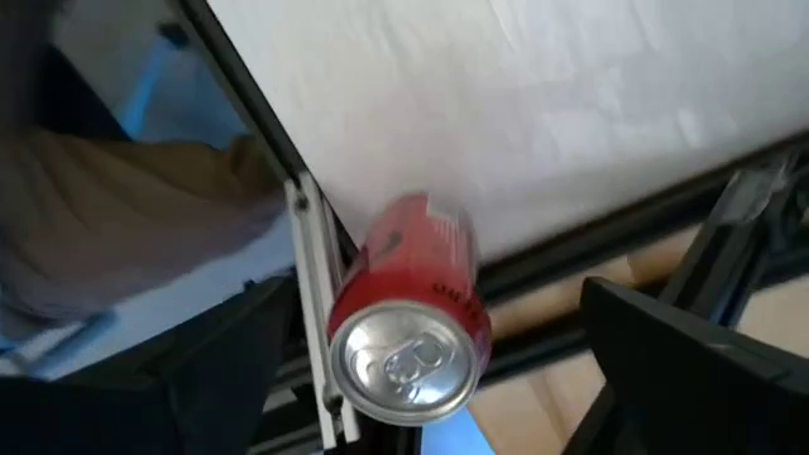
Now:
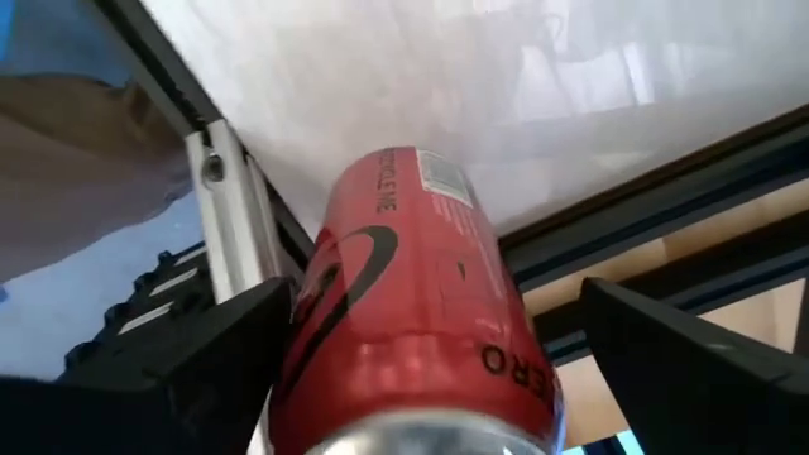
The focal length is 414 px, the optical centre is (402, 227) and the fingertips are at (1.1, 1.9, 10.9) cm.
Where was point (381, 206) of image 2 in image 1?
[398, 223]
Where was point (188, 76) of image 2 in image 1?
[290, 144]
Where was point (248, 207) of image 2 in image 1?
[322, 231]
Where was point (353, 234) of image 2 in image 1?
[384, 236]
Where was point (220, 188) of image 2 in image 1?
[305, 217]
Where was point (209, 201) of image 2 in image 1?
[298, 224]
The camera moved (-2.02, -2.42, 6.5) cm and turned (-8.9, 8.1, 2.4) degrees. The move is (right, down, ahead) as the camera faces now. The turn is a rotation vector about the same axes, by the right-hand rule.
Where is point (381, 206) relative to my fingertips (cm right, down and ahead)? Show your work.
Match in image 1: (398, 223)
Lens distortion: small
Corrected for the turn = (398, 223) rotated by (8.9, -8.1, -2.4) degrees = (337, 159)
Shift in y = 159 - 206 = -47 px
Pixels from centre = 159 - 227 = -68 px
Depth = (focal length * move down - pixels from centre * move ahead) / shift = (414 * (-2.42) - (-68) * 6.5) / (-47) = (-1001.88 - (-442)) / (-47) = -559.88 / (-47) = 11.9 cm
Right of the camera = (x - centre x) * depth / focal length = (381 - 402) * 11.9 / 414 = -0.6 cm
Down from the camera = (y - centre y) * depth / focal length = (206 - 227) * 11.9 / 414 = -0.6 cm
From the fingertips = (right, down, depth) - fingertips = (-0.6, -0.6, 11.9) - (1.1, 1.9, 10.9) = (-1.7, -2.5, 1.0) cm
Would closing now pinch that exact spot? no
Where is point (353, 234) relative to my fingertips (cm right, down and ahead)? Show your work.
Match in image 1: (384, 236)
Lens distortion: small
Corrected for the turn = (384, 236) rotated by (8.9, -8.1, -2.4) degrees = (323, 173)
Shift in y = 173 - 234 = -61 px
Pixels from centre = 173 - 227 = -54 px
Depth = (focal length * move down - pixels from centre * move ahead) / shift = (414 * (-2.42) - (-54) * 6.5) / (-61) = (-1001.88 - (-351)) / (-61) = -650.88 / (-61) = 10.7 cm
Right of the camera = (x - centre x) * depth / focal length = (353 - 402) * 10.7 / 414 = -1.3 cm
Down from the camera = (y - centre y) * depth / focal length = (234 - 227) * 10.7 / 414 = 0.2 cm
From the fingertips = (right, down, depth) - fingertips = (-1.3, 0.2, 10.7) - (1.1, 1.9, 10.9) = (-2.4, -1.7, -0.2) cm
Would closing now pinch that exact spot? maybe
